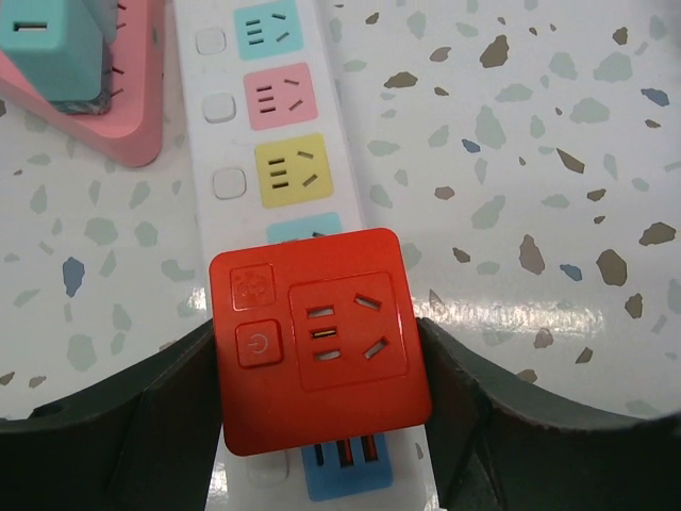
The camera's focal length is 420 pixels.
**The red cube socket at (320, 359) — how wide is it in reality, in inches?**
Roughly 2.3 inches.

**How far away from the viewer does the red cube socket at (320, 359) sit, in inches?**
Looks like 4.6 inches.

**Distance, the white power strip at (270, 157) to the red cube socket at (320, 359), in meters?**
Looks like 0.117 meters.

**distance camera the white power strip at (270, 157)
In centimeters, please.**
Depth: 20.0 centimeters.

